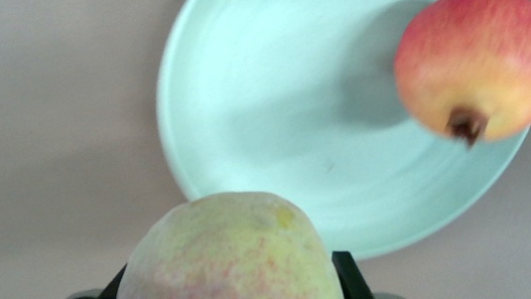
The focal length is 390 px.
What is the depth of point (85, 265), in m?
0.280
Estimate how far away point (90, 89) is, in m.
0.226
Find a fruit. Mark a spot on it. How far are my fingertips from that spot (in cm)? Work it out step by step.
Where the fingertips would meet: at (248, 264), depth ~ 16.4 cm
Fruit: at (229, 279), depth ~ 9.5 cm
Forward = object depth - fingertip depth = 9.5 - 16.4 = -6.9 cm
Right of the fingertips ~ 0.0 cm
Down from the fingertips ~ -2.1 cm
Total distance = sqrt(forward**2 + right**2 + down**2) = sqrt((-6.9)**2 + 0.0**2 + (-2.1)**2) = 7.2 cm
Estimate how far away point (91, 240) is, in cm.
27.1
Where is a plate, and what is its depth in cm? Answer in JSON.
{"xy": [278, 100], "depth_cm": 23.6}
